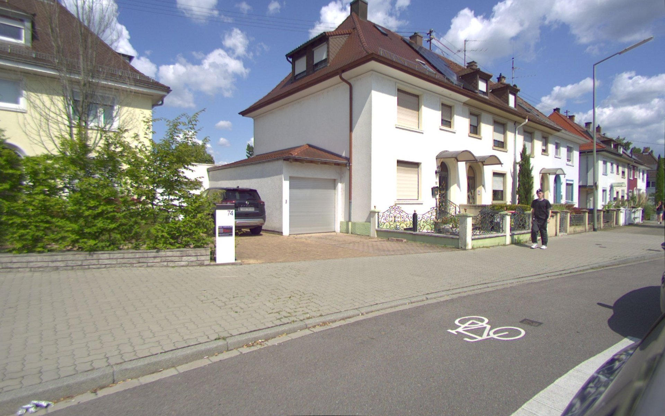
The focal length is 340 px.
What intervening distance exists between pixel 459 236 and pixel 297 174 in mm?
6014

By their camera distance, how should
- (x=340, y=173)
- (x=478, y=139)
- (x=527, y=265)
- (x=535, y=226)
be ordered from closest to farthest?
(x=527, y=265) < (x=535, y=226) < (x=340, y=173) < (x=478, y=139)

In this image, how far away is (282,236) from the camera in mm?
11938

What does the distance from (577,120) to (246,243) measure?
43839mm

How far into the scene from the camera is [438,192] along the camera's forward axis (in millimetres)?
15380

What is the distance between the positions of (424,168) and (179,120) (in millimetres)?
10605

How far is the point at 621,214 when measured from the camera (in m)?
21.2

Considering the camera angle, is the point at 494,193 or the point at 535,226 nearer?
the point at 535,226

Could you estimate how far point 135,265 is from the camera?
6.39m

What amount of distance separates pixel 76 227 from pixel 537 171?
81.9 ft

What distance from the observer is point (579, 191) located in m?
34.0

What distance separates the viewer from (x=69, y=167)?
6.15 metres

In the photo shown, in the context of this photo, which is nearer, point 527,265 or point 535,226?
point 527,265

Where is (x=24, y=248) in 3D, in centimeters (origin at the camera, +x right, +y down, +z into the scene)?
(-553, 78, 625)

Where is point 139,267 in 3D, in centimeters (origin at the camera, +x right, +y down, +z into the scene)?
(-350, 113, 639)

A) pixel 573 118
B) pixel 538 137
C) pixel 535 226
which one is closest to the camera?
pixel 535 226

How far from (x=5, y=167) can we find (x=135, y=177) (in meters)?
2.02

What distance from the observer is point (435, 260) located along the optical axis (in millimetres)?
8213

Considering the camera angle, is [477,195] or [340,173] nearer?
[340,173]

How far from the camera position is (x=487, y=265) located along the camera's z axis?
7.88 m

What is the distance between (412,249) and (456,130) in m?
8.91

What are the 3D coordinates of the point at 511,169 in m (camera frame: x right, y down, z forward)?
(10.88, -1.98, 20.35)

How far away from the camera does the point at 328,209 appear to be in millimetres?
14092
